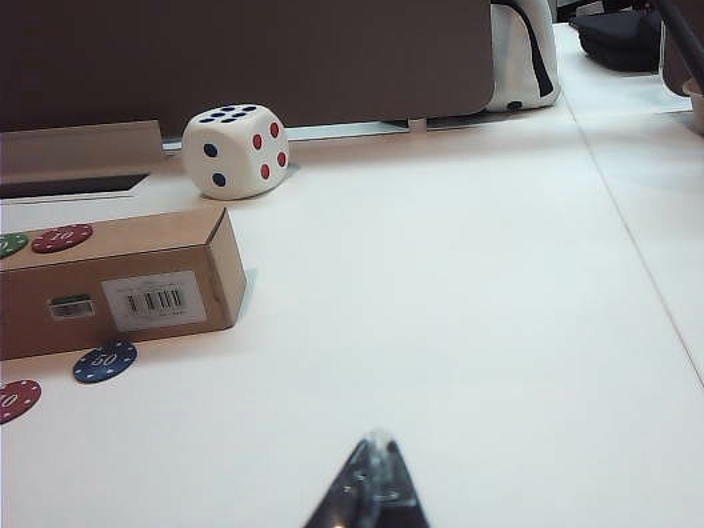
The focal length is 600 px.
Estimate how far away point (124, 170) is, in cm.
75.9
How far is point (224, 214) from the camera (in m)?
0.44
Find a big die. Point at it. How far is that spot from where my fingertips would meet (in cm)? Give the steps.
Where the fingertips would meet: pixel (377, 442), depth ~ 9.6 cm
Big die: pixel (238, 151), depth ~ 60.7 cm
Ahead = object depth - fingertip depth = 60.7 - 9.6 = 51.1 cm
Right of the fingertips ~ -18.8 cm
Down from the fingertips ~ -9.2 cm
Straight-line distance = sqrt(ahead**2 + right**2 + down**2) = sqrt(51.1**2 + (-18.8)**2 + (-9.2)**2) = 55.2 cm
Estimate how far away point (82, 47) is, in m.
0.74
